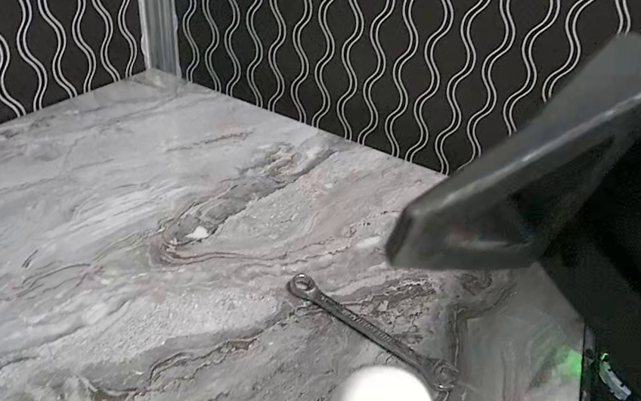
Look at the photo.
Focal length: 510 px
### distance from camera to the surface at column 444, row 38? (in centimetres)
68.1 centimetres

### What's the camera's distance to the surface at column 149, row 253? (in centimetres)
51.3 centimetres

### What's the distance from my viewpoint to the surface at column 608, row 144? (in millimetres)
120 millimetres

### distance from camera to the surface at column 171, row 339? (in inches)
16.9 inches

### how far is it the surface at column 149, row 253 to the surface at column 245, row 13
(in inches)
17.7 inches

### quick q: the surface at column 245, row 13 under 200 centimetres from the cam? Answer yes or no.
Yes

